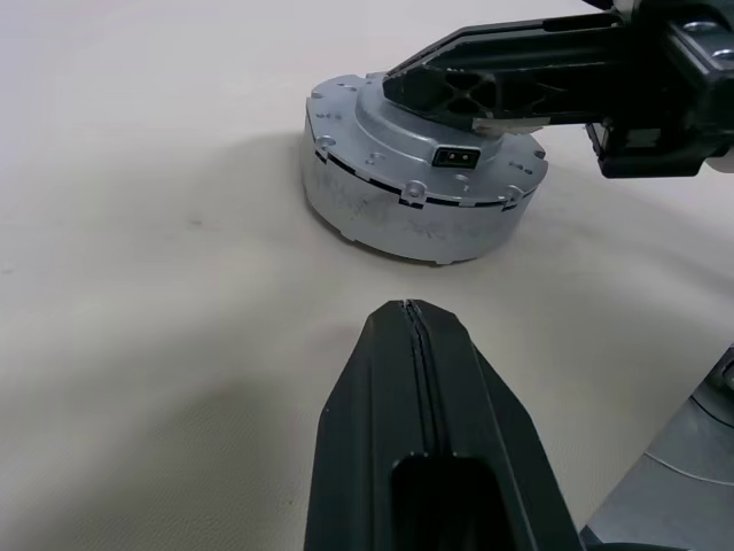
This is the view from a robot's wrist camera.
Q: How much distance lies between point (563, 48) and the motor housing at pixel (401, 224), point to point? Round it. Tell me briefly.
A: I'd say 0.07 metres.
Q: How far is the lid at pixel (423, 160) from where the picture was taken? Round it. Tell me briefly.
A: 0.16 metres, roughly.
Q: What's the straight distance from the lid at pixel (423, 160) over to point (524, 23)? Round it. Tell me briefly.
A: Roughly 0.05 metres.
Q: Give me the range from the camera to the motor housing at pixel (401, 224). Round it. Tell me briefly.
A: Depth: 0.16 metres.
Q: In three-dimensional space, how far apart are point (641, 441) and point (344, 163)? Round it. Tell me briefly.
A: Straight line: 0.13 metres.
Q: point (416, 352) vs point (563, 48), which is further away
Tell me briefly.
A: Point (563, 48), it's more distant.
